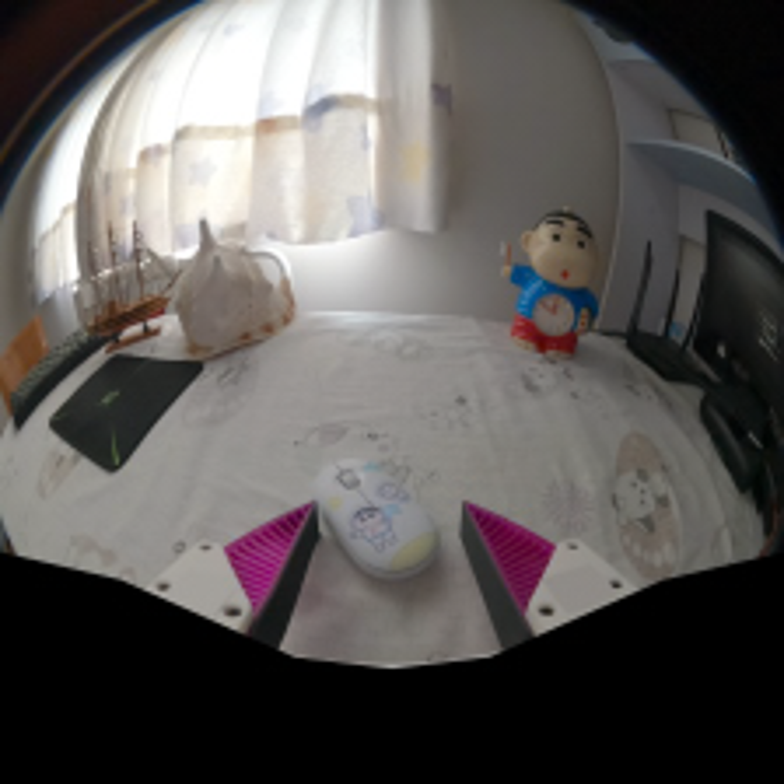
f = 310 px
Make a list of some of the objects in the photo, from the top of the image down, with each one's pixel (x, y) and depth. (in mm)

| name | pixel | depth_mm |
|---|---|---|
| white conch shell | [222, 302] | 349 |
| cartoon boy figurine clock | [558, 306] | 380 |
| white computer mouse | [362, 505] | 193 |

